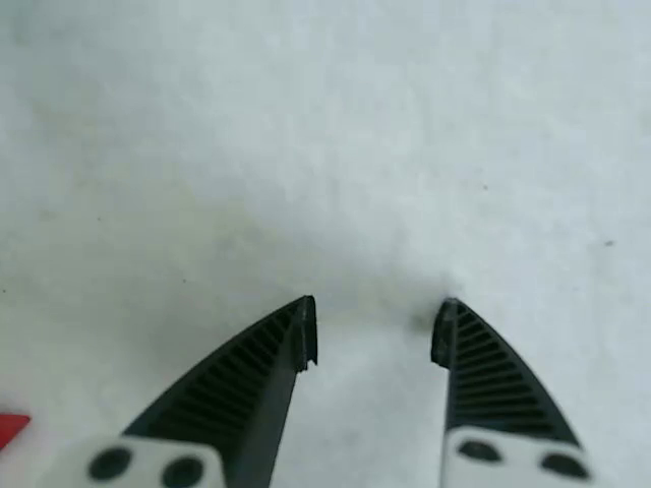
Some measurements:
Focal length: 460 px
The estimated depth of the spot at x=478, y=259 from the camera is 115 mm.
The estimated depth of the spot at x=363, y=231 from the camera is 114 mm.
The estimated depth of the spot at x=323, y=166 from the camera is 109 mm.
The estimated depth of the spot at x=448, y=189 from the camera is 110 mm.
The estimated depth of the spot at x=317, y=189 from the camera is 111 mm.
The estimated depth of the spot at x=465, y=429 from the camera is 78 mm.
